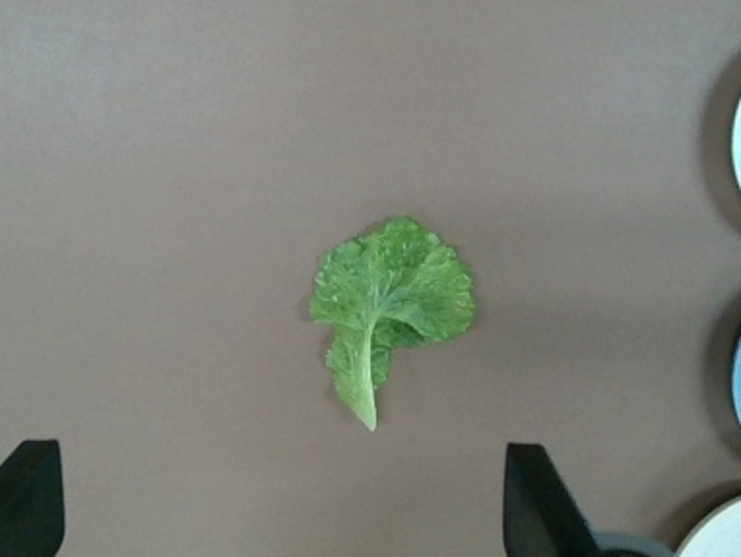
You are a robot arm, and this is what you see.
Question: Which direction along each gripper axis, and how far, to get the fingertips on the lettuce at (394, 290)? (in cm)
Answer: right: 6.1 centimetres, then down: 4.7 centimetres, then forward: 43.9 centimetres

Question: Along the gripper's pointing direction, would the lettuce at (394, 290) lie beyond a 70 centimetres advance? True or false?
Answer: false

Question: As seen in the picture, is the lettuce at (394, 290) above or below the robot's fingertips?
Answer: above

